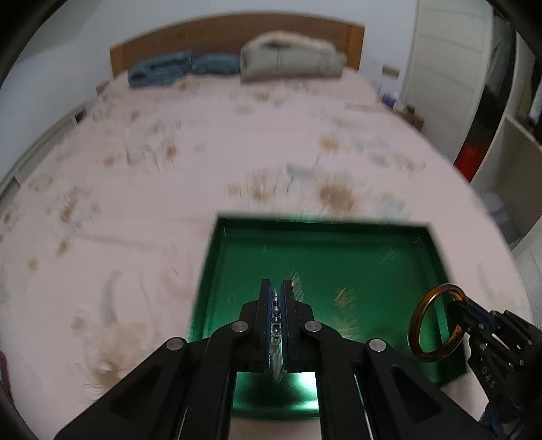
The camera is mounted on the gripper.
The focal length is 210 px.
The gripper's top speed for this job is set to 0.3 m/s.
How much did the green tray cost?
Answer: The photo can't show what the tray cost, so I can't tell.
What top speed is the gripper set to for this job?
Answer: The gripper's top speed is set to 0.3 m/s.
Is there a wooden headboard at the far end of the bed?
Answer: Yes, there is.
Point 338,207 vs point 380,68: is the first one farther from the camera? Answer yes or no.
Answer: no
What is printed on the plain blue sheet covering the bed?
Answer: The sheet isn't plain blue; it is pale pinkish with a floral pattern.
